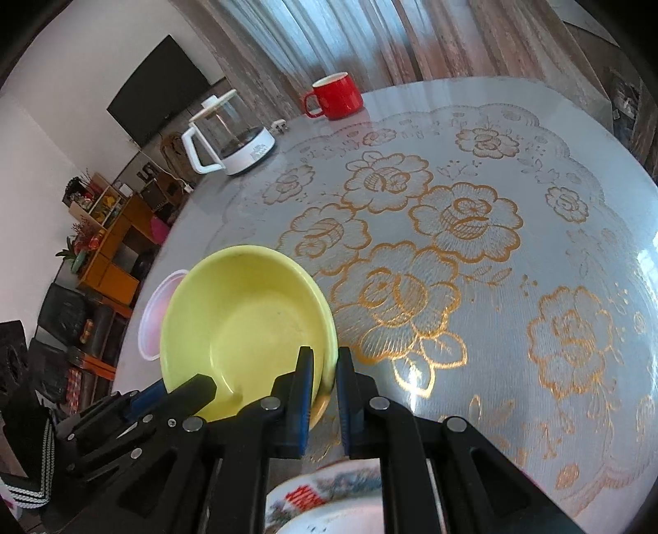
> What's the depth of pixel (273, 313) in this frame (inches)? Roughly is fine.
6 inches
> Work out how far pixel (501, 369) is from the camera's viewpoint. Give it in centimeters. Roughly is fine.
14 centimeters
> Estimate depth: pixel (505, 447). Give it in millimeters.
107 millimeters
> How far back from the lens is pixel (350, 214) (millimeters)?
274 millimeters
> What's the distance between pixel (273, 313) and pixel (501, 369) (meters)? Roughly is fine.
0.16 meters
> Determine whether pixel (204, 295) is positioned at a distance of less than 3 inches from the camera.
no
